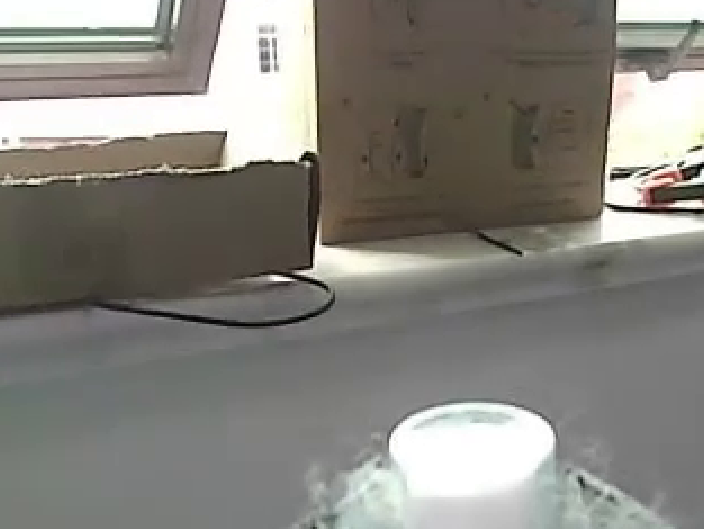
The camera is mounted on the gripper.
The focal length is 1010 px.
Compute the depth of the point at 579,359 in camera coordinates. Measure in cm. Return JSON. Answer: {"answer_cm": 58.5}
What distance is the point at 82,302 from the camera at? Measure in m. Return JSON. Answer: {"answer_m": 0.433}
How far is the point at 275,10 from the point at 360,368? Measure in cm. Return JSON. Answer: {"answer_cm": 19.7}
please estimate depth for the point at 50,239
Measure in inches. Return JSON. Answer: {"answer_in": 16.4}
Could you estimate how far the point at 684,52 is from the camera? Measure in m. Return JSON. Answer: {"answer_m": 1.140}
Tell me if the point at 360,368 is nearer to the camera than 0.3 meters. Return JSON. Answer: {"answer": false}
